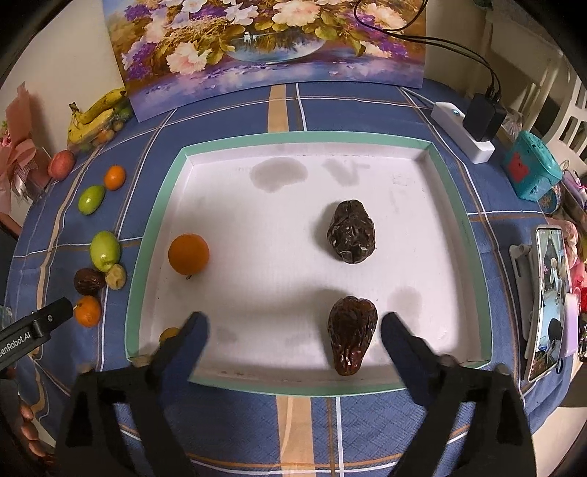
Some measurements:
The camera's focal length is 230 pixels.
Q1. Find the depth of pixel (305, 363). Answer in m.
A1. Somewhere near 0.151 meters.

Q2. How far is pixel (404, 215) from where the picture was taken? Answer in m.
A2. Estimated at 0.193 meters.

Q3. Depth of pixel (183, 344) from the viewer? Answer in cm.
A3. Roughly 7.8 centimeters from the viewpoint.

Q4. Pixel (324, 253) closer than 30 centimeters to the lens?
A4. yes

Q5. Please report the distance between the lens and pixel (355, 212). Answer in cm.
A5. Roughly 16.9 centimeters.

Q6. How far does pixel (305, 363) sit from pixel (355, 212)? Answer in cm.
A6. About 12.1 centimeters apart.

